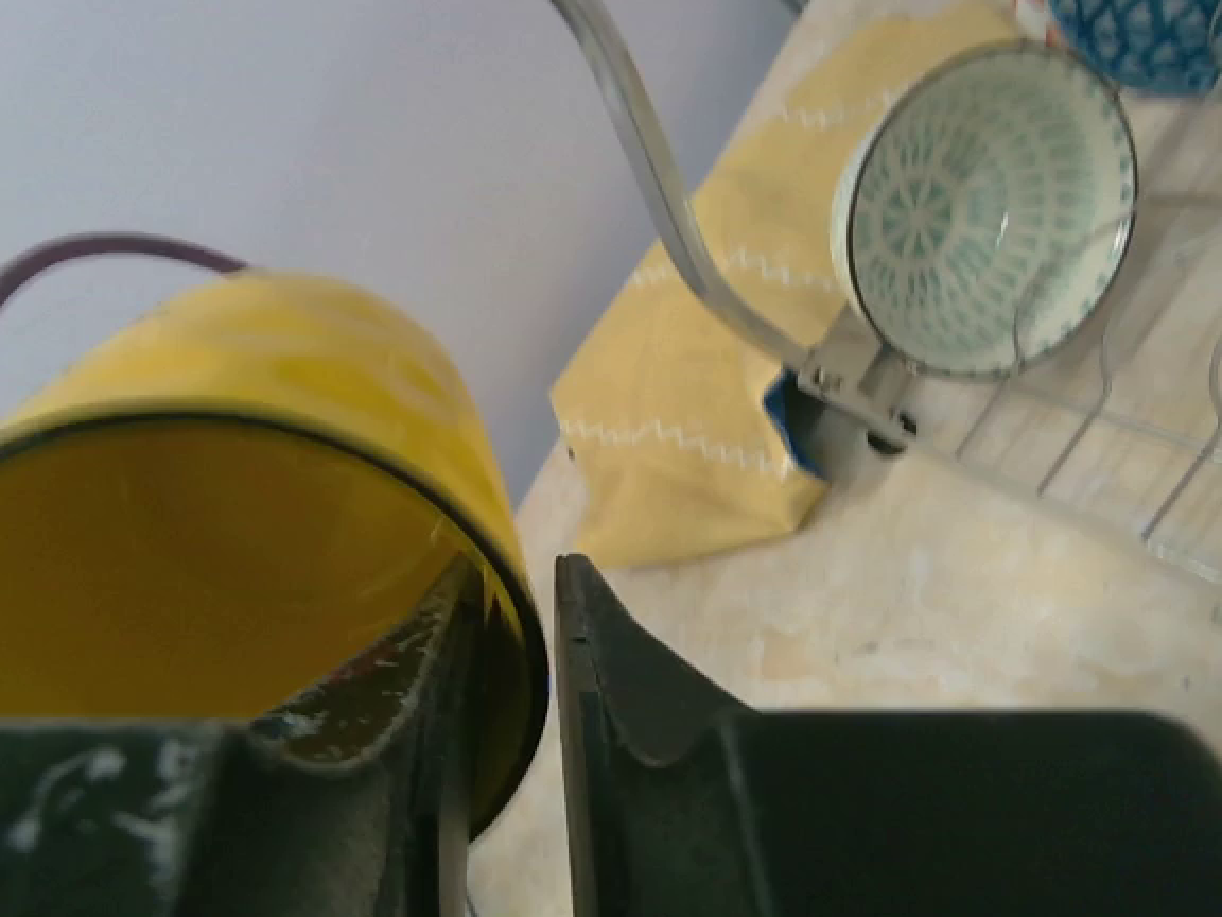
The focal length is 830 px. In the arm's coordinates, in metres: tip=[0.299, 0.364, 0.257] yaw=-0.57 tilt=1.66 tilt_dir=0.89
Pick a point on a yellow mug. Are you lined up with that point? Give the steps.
Yellow mug: pixel (238, 491)
Going straight down, the gripper lands at: (1140, 900)
Error right in the image ≈ -0.038 m
Error up in the image ≈ 0.023 m
Image right, in the arm's axes = (cos(yaw), sin(yaw)) = (cos(-0.57), sin(-0.57)) = (0.842, -0.540)
Image up, in the arm's axes = (-sin(yaw), cos(yaw)) = (0.540, 0.842)
Move = error right · image right + error up · image up = -0.038 · (0.842, -0.540) + 0.023 · (0.540, 0.842) = (-0.020, 0.040) m
Goal = tip + move = (0.299, 0.364) + (-0.020, 0.040) = (0.279, 0.404) m
Length of the move = √((-0.020)² + 0.040²) = 0.045 m
Lined up (within 0.02 m)? 0.045 ≥ 0.02, so no
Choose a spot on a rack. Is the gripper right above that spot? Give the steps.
Rack: pixel (1102, 434)
Going straight down, the gripper lands at: (1140, 900)
Error right in the image ≈ 0.070 m, after correcting for the viewing angle (in raw pixels, the point is left of the landing spot)
Error up in the image ≈ 0.150 m
Image right, in the arm's axes = (cos(yaw), sin(yaw)) = (cos(-0.57), sin(-0.57)) = (0.842, -0.540)
Image up, in the arm's axes = (-sin(yaw), cos(yaw)) = (0.540, 0.842)
Move = error right · image right + error up · image up = 0.070 · (0.842, -0.540) + 0.150 · (0.540, 0.842) = (0.140, 0.088) m
Goal = tip + move = (0.299, 0.364) + (0.140, 0.088) = (0.439, 0.452) m
Length of the move = √(0.140² + 0.088²) = 0.165 m
Lined up (within 0.02 m)? 0.165 ≥ 0.02, so no
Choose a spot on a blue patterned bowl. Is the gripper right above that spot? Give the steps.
Blue patterned bowl: pixel (974, 198)
Going straight down, the gripper lands at: (1140, 900)
Error right in the image ≈ 0.091 m, after correcting for the viewing angle (in raw pixels, the point is left of the landing spot)
Error up in the image ≈ 0.209 m
Image right, in the arm's axes = (cos(yaw), sin(yaw)) = (cos(-0.57), sin(-0.57)) = (0.842, -0.540)
Image up, in the arm's axes = (-sin(yaw), cos(yaw)) = (0.540, 0.842)
Move = error right · image right + error up · image up = 0.091 · (0.842, -0.540) + 0.209 · (0.540, 0.842) = (0.189, 0.127) m
Goal = tip + move = (0.299, 0.364) + (0.189, 0.127) = (0.488, 0.491) m
Length of the move = √(0.189² + 0.127²) = 0.228 m
Lined up (within 0.02 m)? 0.228 ≥ 0.02, so no
